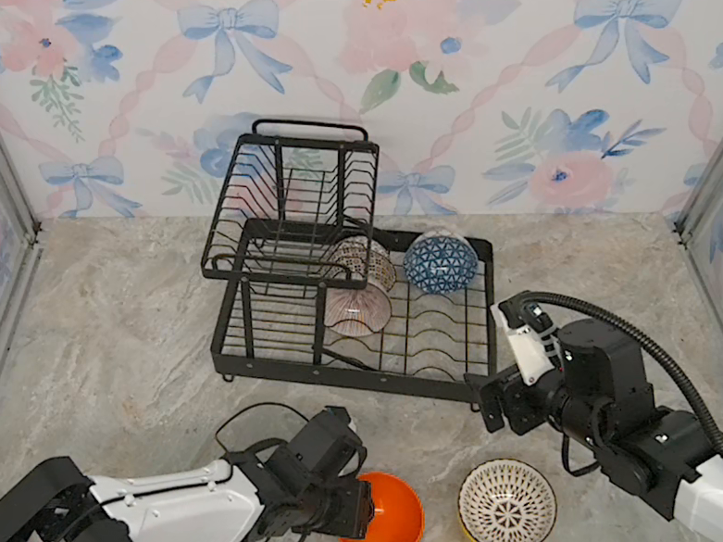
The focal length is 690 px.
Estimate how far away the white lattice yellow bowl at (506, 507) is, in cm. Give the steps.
Edge pixels: (454, 507), (559, 507)
Physical size: about 12.4 cm
Apparent size = 559 - 454 = 105 px
Depth = focal length * physical size / apparent size = 690 * 12.4 / 105 = 81.5 cm
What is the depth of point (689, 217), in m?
1.24
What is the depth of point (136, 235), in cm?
121.6
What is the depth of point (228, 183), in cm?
95.5
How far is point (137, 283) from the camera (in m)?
1.15
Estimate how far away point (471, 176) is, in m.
1.20
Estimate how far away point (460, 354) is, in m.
1.04
